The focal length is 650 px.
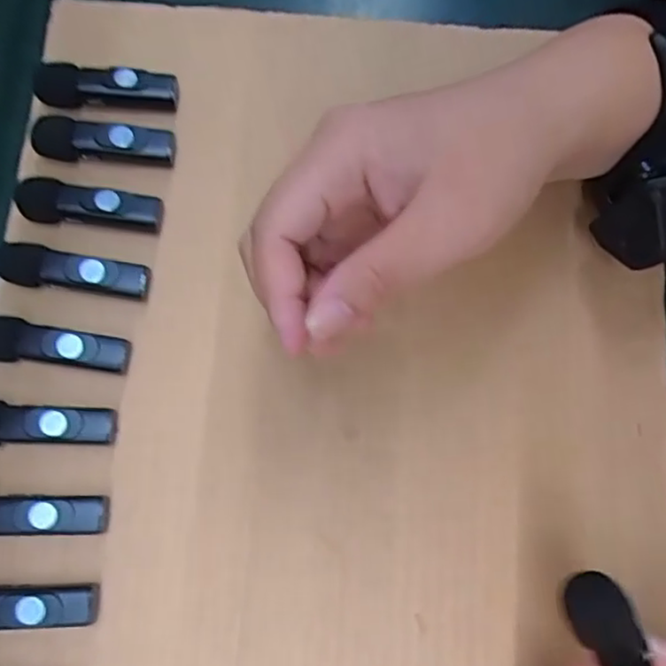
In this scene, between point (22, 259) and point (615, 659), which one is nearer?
point (615, 659)

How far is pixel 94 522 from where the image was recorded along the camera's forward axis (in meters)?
0.255

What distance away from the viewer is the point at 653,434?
274mm

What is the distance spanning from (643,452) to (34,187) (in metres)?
0.287

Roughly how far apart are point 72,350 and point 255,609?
0.427 feet

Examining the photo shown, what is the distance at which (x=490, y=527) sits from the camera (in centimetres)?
26.5

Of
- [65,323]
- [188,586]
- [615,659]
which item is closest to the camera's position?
[615,659]

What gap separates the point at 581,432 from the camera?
0.273m

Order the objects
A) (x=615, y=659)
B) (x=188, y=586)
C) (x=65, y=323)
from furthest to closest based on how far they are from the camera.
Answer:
(x=65, y=323) → (x=188, y=586) → (x=615, y=659)

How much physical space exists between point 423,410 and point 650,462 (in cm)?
9.7

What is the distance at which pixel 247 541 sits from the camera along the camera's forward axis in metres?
0.262

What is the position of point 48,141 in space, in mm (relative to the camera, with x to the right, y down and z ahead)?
(-129, -86, 294)

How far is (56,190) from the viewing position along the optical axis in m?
0.288

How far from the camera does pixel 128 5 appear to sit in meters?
0.327

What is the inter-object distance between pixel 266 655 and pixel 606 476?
0.157 meters

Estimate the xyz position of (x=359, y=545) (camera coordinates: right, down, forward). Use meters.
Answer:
(0.011, 0.087, 0.263)

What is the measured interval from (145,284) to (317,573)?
0.471 feet

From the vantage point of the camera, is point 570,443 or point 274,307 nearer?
point 274,307

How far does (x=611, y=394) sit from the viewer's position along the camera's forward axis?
278 millimetres

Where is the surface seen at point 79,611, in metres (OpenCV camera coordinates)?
(-0.098, 0.107, 0.244)

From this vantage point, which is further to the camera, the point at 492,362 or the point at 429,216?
the point at 492,362

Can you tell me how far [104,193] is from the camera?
285mm

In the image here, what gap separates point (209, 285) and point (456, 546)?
15.7cm
